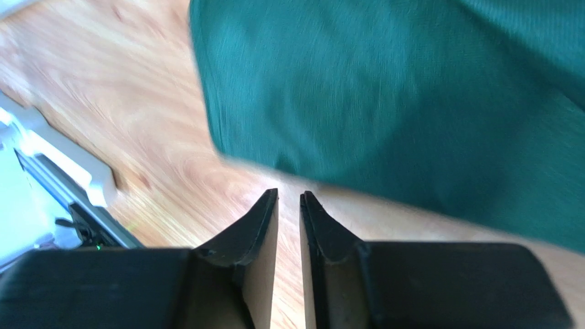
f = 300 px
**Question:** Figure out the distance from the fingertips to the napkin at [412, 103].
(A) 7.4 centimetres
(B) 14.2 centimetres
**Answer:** A

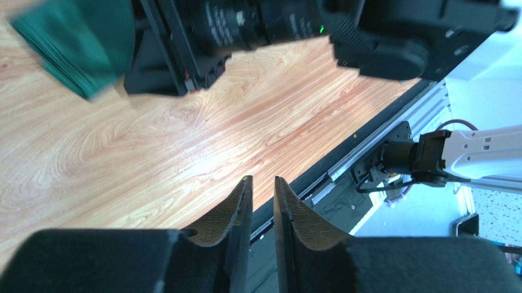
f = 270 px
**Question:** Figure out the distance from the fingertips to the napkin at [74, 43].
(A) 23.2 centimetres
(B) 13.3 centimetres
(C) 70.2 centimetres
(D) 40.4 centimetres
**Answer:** A

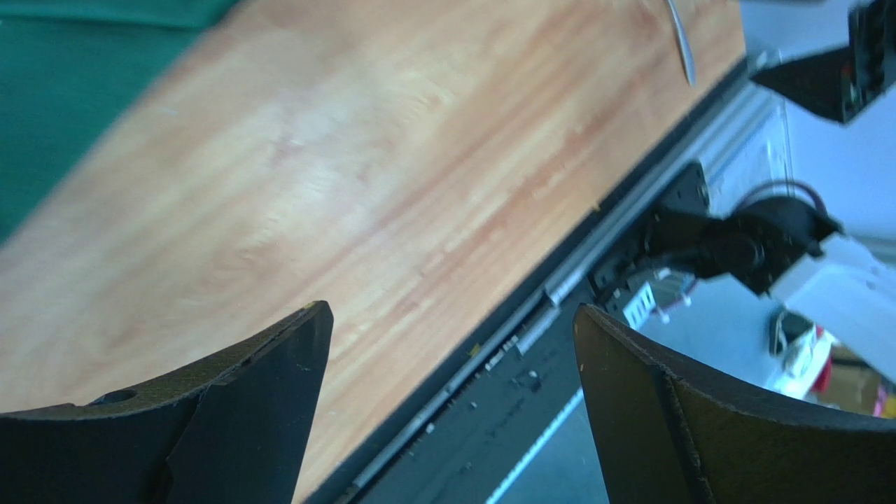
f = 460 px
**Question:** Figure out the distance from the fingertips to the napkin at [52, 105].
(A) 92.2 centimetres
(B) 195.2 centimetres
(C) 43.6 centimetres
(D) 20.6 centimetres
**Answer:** D

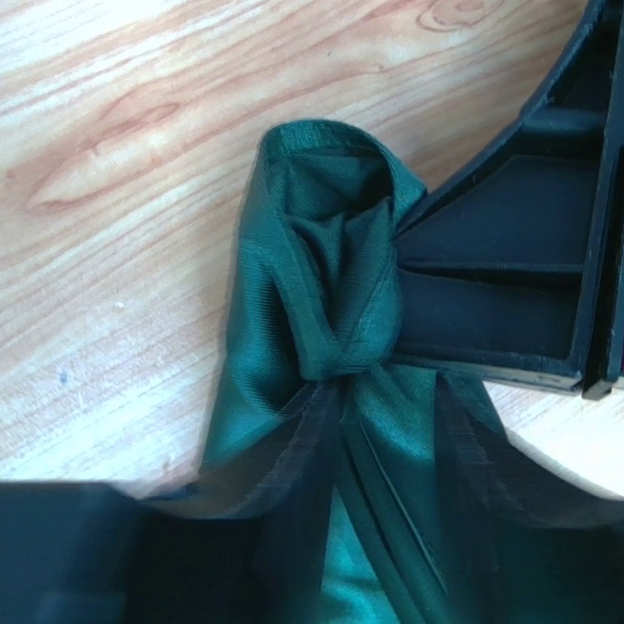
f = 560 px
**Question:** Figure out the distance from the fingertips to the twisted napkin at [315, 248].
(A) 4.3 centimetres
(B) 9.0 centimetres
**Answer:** A

